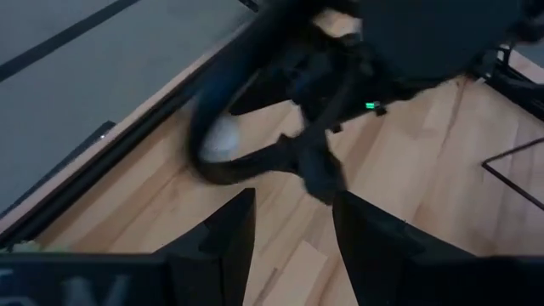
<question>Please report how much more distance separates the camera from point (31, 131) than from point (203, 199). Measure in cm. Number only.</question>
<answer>72.9</answer>
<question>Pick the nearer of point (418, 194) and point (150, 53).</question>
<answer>point (418, 194)</answer>
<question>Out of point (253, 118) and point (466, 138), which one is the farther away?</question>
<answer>point (466, 138)</answer>
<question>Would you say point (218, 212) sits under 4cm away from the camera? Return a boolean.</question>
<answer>False</answer>
